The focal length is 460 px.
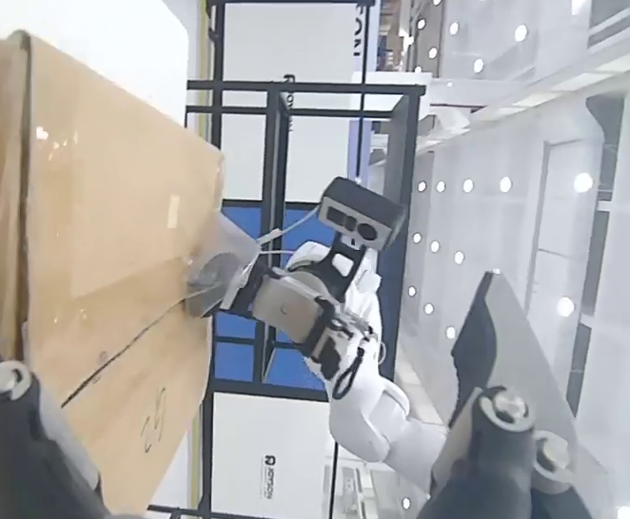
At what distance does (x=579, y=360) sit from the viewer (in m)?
5.161

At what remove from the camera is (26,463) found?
0.209ft

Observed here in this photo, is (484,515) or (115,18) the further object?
(115,18)

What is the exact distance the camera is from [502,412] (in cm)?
8.2

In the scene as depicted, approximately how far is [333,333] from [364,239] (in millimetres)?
83

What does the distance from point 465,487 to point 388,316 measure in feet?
3.835

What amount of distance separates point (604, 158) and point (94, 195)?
228.45 inches

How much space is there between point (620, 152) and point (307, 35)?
12.383 feet

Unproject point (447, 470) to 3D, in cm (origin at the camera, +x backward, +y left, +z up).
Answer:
(-7.9, -2.2, -3.5)

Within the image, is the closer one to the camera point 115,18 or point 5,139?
point 5,139

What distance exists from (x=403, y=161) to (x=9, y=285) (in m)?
1.057

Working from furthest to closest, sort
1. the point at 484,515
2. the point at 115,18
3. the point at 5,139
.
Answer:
1. the point at 115,18
2. the point at 5,139
3. the point at 484,515

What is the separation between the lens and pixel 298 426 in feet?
11.244

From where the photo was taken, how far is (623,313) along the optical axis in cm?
490.3

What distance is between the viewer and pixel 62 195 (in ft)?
0.482

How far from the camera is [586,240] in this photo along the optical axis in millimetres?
5101

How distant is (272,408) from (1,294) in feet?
11.372

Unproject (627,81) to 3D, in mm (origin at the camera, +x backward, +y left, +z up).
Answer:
(-4958, -3246, 1854)

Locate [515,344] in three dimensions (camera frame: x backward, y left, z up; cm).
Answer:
(-10.4, -4.3, -1.9)

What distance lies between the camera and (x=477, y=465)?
0.073m

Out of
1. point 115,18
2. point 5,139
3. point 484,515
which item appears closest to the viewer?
point 484,515

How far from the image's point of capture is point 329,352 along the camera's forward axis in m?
0.367
